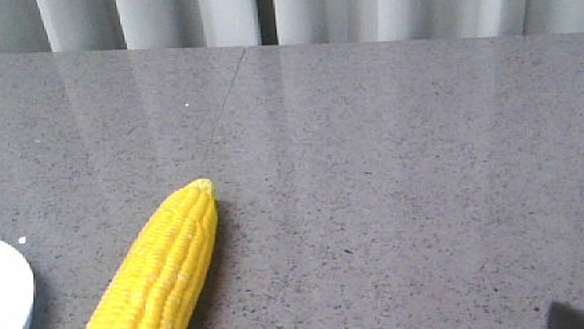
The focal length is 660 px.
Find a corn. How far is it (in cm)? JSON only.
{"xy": [149, 301], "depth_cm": 34.5}
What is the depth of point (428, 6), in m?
0.723
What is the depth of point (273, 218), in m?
0.476
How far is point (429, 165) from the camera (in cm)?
52.3
